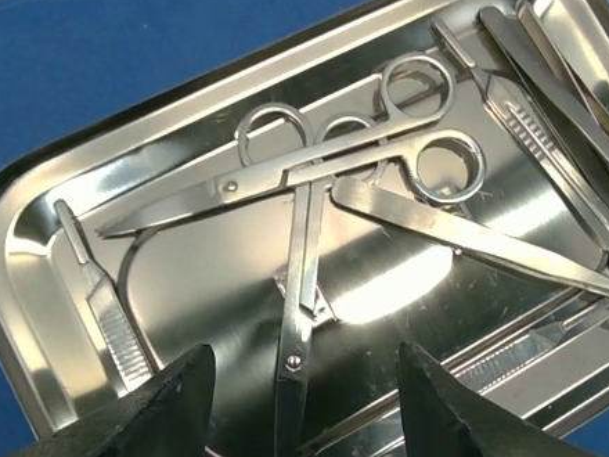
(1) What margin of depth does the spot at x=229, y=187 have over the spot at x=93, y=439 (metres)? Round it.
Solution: ~0.11m.
